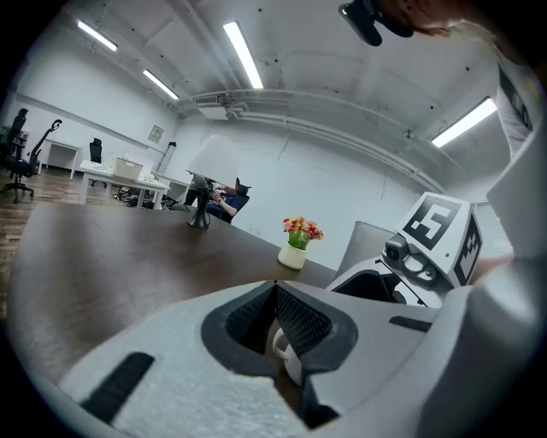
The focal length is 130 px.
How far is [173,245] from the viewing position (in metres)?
0.283

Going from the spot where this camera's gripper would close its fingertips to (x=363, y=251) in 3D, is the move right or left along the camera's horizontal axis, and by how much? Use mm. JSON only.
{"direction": "right", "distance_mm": 229}

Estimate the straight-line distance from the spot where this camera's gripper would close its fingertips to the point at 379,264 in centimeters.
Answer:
13.7

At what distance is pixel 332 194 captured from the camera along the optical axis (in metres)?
2.539

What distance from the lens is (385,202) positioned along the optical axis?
88.72 inches

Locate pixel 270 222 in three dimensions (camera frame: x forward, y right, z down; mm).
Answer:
(2791, -53, 98)

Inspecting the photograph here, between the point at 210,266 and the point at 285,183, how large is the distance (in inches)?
104.64

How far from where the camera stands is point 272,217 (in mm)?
2788

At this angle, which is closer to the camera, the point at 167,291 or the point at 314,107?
the point at 167,291

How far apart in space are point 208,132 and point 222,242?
14.162 ft

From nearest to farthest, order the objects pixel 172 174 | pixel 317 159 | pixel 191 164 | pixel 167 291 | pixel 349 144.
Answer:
pixel 167 291
pixel 191 164
pixel 349 144
pixel 317 159
pixel 172 174

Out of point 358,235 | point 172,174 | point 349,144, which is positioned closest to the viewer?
point 358,235

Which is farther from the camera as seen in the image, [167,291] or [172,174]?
[172,174]

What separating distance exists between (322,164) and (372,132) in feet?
4.707

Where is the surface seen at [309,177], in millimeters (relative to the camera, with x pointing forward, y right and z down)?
(2649, 795, -882)

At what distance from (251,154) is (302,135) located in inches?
51.06

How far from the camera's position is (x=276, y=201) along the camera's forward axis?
2.779 metres

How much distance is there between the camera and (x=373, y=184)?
2334 millimetres

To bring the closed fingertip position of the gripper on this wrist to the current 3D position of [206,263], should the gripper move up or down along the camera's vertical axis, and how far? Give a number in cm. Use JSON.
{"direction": "down", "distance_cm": 5.7}

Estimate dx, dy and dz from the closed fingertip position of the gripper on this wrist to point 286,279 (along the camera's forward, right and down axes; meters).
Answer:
(0.252, 0.033, 0.129)

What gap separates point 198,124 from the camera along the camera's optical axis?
341.0 centimetres

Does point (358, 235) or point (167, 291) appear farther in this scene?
point (358, 235)

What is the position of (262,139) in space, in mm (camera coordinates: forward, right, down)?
(2904, -251, -1952)

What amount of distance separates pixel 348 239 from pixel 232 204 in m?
2.329

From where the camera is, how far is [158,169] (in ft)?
11.631

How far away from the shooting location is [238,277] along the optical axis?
0.938ft

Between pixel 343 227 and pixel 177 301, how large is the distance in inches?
110.72
